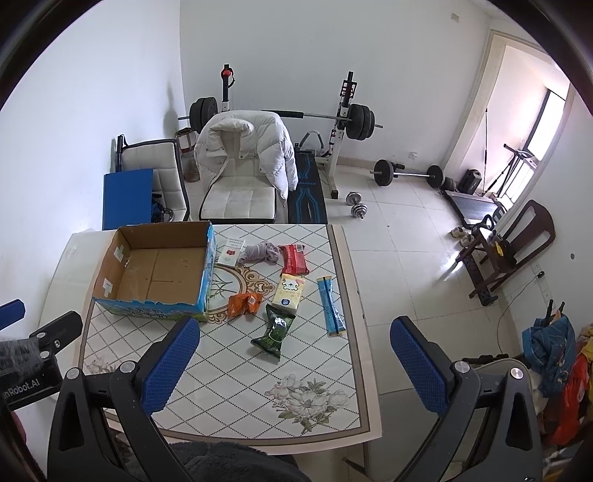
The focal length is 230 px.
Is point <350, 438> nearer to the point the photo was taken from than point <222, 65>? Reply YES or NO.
YES

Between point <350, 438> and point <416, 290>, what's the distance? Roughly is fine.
136 centimetres

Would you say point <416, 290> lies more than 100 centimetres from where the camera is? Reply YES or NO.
YES

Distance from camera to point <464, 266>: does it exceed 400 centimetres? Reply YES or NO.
NO

